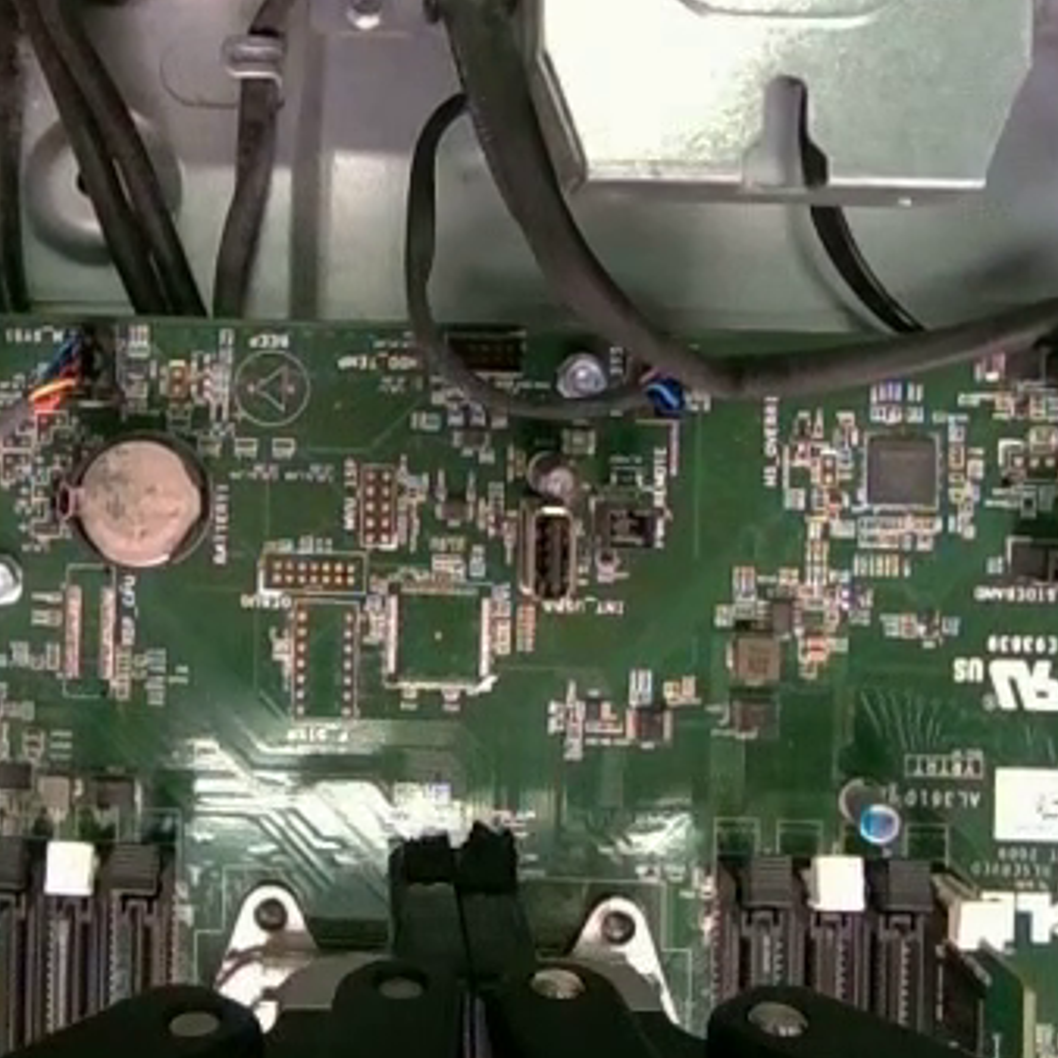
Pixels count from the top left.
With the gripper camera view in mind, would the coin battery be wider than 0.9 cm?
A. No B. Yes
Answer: B.
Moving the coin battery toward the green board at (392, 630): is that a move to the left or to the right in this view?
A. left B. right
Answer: B.
